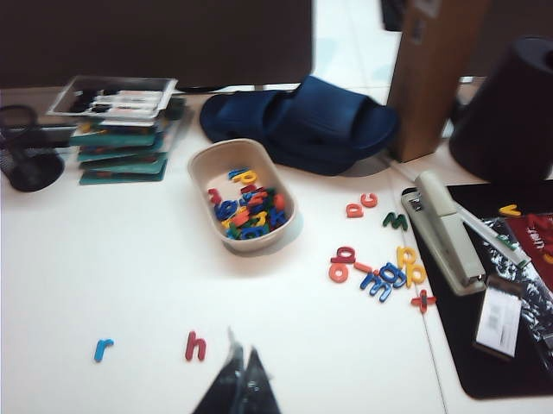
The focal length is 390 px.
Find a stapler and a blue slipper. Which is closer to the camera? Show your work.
Stapler: pixel (445, 228), depth ~ 46.8 cm
Blue slipper: pixel (302, 120), depth ~ 54.2 cm
Depths: 46.8 < 54.2
Closer: stapler
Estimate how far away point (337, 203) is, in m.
0.564
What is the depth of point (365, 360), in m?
0.423
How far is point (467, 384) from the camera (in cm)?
40.0
